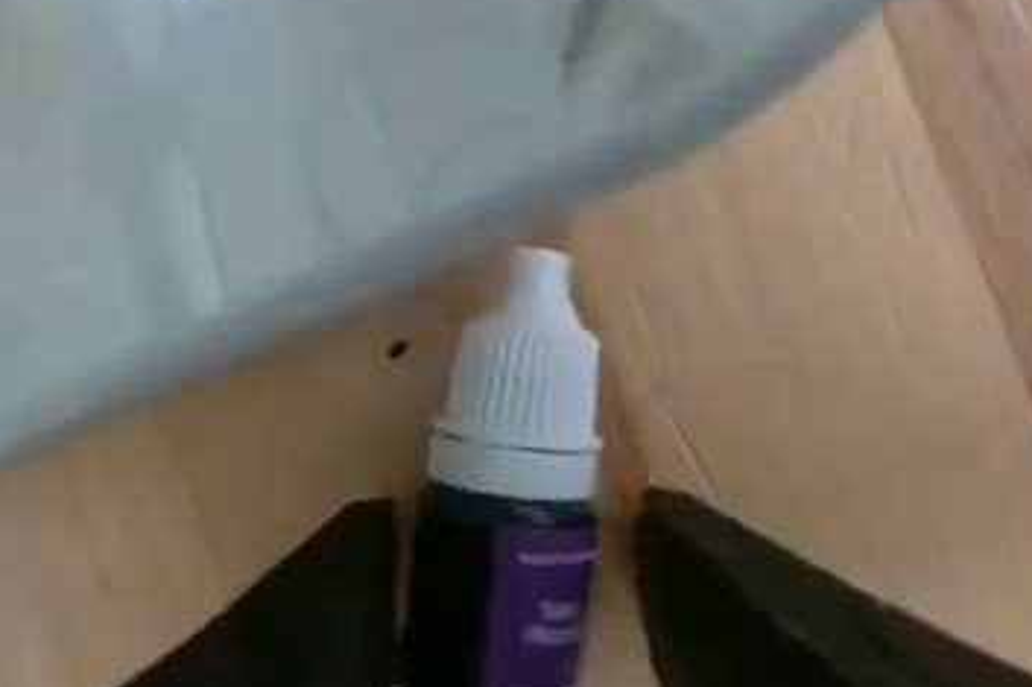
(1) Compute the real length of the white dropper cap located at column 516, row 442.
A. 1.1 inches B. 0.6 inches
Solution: A. 1.1 inches
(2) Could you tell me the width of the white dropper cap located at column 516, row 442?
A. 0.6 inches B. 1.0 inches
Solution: A. 0.6 inches
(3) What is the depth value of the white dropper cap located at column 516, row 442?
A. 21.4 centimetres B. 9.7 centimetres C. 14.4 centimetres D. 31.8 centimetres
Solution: B. 9.7 centimetres
